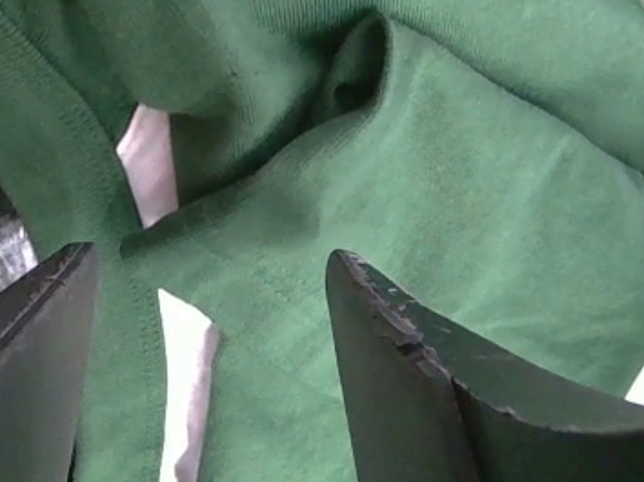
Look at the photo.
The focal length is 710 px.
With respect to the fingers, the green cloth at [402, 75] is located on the right.
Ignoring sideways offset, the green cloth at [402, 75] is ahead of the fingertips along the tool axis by 2.9 cm.
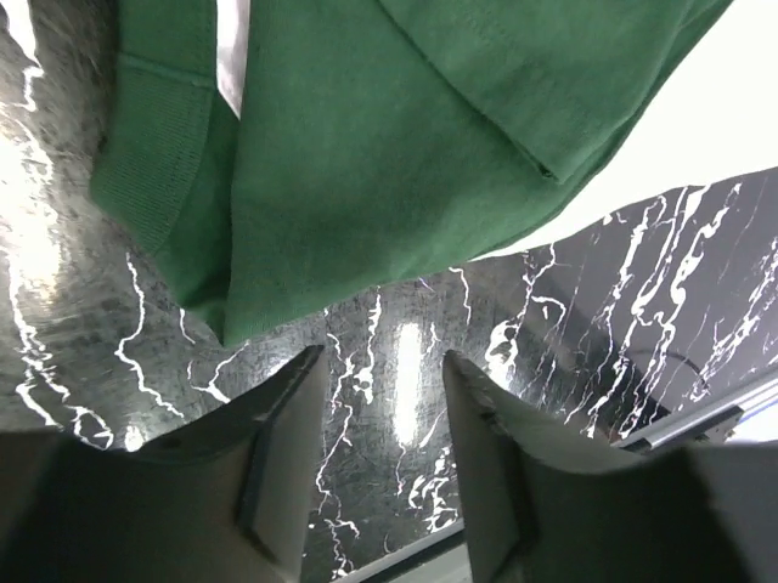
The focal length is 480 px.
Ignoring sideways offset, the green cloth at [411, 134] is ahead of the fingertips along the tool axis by 6.5 cm.
